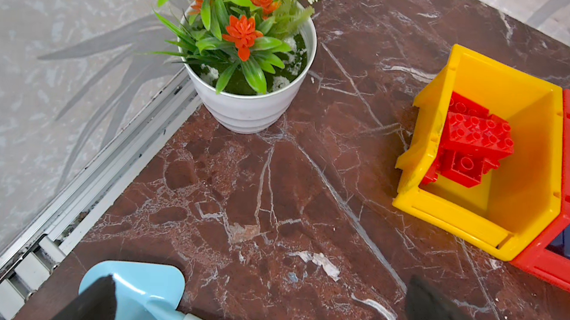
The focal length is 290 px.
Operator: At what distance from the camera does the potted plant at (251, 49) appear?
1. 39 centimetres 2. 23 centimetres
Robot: 2
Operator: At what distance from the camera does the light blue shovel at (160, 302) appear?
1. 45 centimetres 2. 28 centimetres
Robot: 2
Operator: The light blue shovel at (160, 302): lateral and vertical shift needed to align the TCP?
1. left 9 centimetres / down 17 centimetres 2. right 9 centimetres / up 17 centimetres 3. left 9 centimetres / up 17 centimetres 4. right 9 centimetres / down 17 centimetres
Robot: 1
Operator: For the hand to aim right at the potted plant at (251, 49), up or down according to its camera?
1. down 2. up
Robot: 2
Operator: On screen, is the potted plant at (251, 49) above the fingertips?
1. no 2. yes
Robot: 2
